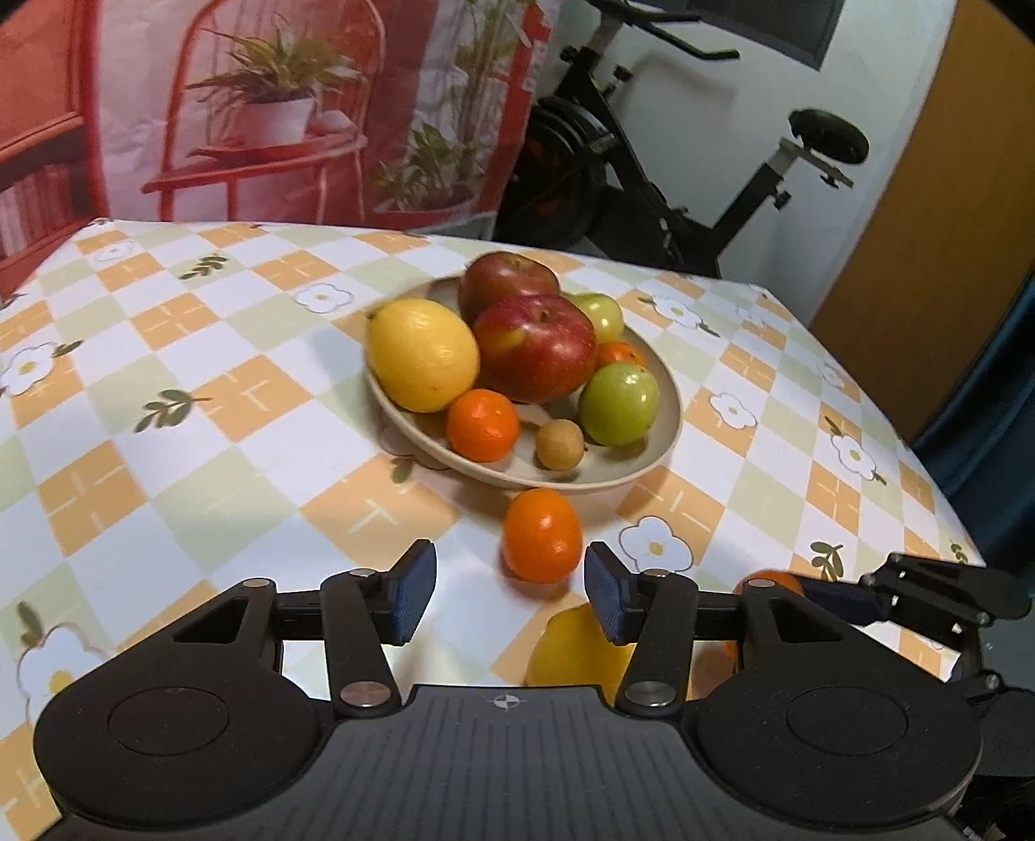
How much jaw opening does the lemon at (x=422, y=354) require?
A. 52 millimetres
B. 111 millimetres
A. 52 millimetres

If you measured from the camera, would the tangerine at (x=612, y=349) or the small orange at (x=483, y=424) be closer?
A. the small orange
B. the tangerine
A. the small orange

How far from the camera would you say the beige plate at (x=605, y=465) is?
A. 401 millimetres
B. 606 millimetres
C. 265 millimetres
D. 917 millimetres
C. 265 millimetres

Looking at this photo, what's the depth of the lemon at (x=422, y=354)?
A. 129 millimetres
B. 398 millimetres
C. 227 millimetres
C. 227 millimetres

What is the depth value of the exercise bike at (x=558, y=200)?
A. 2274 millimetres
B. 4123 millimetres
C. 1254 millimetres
C. 1254 millimetres

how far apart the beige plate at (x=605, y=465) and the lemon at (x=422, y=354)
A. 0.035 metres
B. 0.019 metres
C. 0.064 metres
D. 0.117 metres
D. 0.117 metres

